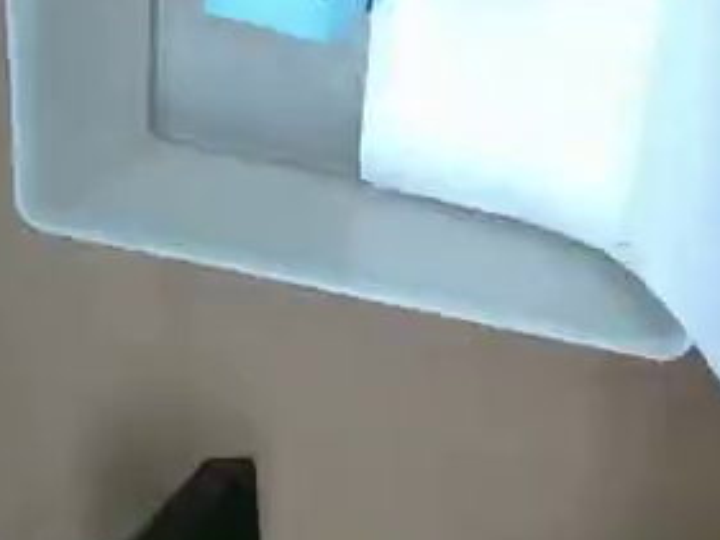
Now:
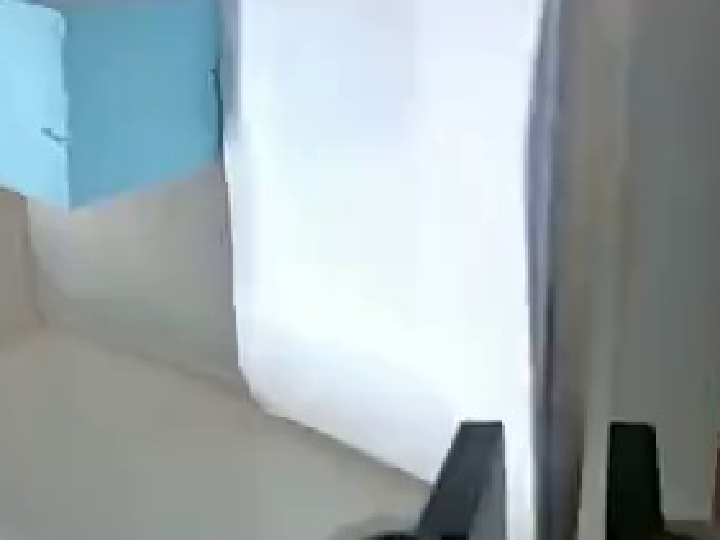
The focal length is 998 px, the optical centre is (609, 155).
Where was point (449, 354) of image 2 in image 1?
[527, 143]
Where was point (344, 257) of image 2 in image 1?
[458, 84]
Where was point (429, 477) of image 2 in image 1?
[502, 220]
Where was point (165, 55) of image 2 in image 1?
out of view
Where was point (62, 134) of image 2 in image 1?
out of view
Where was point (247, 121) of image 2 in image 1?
out of view
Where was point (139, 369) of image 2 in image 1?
[260, 166]
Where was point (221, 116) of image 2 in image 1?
out of view
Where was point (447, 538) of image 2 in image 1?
on the gripper
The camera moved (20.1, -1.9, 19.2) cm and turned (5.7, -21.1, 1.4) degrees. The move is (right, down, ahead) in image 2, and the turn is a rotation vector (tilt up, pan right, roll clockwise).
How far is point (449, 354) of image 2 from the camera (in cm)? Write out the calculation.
Match in image 1: (527, 143)
Lens distortion: small
With the camera's turn undone = (527, 143) rotated by (-5.7, 21.1, -1.4) degrees = (904, 243)
Disparity in x = 904 - 449 = 455 px
Pixels from centre = 904 - 609 = 295 px
Depth = (focal length * move right - pixels from centre * move ahead) / disparity = (998 * 20.1 - 295 * 19.2) / 455 = (20059.8 - 5664) / 455 = 14395.8 / 455 = 31.6 cm
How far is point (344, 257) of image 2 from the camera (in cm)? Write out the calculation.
Match in image 1: (458, 84)
Lens distortion: small
With the camera's turn undone = (458, 84) rotated by (-5.7, 21.1, -1.4) degrees = (830, 183)
Disparity in x = 830 - 344 = 486 px
Pixels from centre = 830 - 609 = 221 px
Depth = (focal length * move right - pixels from centre * move ahead) / disparity = (998 * 20.1 - 221 * 19.2) / 486 = (20059.8 - 4243.2) / 486 = 15816.6 / 486 = 32.5 cm
